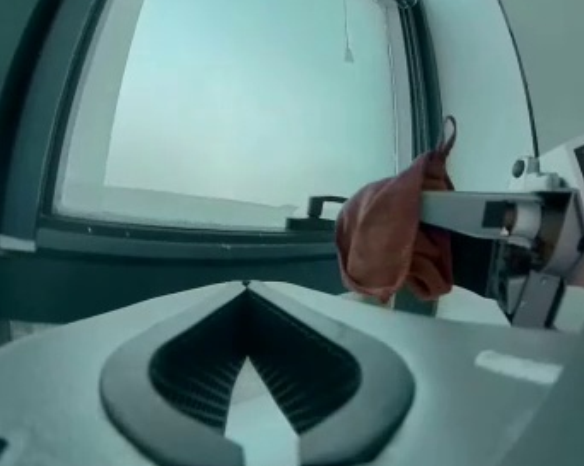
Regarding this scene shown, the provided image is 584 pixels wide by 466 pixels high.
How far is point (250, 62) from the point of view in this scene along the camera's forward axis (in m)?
0.352

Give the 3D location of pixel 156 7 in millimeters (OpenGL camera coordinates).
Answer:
(-179, 304, -231)

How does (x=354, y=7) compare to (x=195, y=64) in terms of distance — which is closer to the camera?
(x=195, y=64)

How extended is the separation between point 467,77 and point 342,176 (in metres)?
0.550

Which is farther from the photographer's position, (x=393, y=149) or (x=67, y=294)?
(x=393, y=149)

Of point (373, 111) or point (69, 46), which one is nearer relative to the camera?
point (69, 46)

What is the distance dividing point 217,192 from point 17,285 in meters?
0.261

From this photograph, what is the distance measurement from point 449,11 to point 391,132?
49.3cm

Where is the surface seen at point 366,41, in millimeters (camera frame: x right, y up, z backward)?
(231, 511, -591)

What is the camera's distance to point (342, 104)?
1.734 ft

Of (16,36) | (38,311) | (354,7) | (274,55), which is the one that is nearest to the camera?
(16,36)

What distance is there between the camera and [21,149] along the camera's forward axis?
0.417 feet

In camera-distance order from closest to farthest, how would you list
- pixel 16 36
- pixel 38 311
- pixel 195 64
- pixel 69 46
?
pixel 16 36 < pixel 69 46 < pixel 38 311 < pixel 195 64

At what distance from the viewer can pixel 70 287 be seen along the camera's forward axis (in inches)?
7.32

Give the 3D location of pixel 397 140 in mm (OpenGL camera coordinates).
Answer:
(317, 256, -720)

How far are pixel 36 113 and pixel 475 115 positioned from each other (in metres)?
0.944

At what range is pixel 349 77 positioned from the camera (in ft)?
1.777

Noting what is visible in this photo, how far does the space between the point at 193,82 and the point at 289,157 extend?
20.5 cm

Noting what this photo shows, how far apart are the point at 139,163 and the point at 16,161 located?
0.150 m

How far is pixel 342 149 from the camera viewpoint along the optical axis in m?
0.540

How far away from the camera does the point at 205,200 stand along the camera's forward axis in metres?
0.339

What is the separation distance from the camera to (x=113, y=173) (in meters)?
0.251

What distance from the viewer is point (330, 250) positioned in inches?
16.35
